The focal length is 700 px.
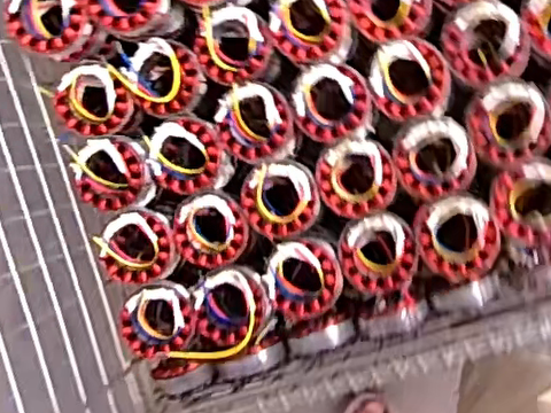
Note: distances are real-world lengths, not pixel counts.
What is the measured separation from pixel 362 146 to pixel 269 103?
0.370ft

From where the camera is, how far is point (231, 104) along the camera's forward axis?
2.557 feet

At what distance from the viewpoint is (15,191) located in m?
0.70

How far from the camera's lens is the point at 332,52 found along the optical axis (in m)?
0.78

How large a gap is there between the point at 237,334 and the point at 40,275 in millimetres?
231

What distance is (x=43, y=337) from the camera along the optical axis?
673 millimetres

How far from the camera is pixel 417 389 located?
1.21m

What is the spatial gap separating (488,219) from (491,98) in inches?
5.14

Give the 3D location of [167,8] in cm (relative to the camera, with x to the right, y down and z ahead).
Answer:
(-11.9, -21.8, 76.4)

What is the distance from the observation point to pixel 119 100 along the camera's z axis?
807 millimetres

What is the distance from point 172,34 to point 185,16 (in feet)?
0.09

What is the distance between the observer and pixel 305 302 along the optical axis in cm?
79.0

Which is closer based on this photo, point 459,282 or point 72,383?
point 72,383

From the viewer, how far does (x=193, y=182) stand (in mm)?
808

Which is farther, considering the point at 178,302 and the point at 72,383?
the point at 178,302

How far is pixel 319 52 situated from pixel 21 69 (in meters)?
0.33

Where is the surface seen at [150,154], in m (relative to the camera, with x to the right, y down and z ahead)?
(-0.141, -0.060, 0.797)

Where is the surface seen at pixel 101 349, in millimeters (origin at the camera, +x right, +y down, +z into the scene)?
(-190, 156, 779)

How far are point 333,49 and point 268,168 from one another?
15.1 cm

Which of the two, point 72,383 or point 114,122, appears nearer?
point 72,383

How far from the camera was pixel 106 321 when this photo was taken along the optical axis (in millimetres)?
801
